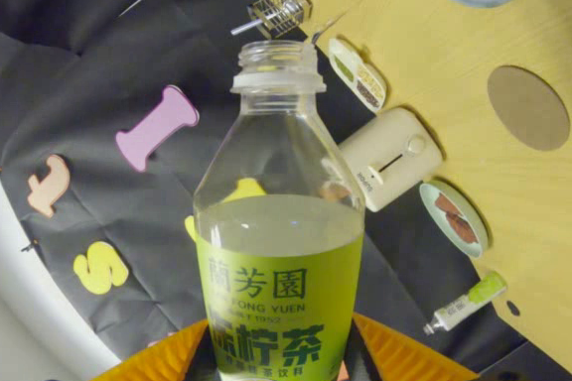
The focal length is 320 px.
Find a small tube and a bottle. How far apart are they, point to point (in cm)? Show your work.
Small tube: pixel (491, 287), depth ≈ 54.4 cm
Bottle: pixel (278, 202), depth ≈ 8.9 cm
Gap across the image ≈ 50.9 cm
Depth gap = 54.4 - 8.9 = 45.5 cm
Distance = sqrt(gap across the image^2 + depth gap^2) = sqrt(50.9^2 + 45.5^2) = 68.3 cm
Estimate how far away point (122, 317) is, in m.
0.942
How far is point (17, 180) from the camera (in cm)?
95.9
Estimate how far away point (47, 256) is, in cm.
96.3
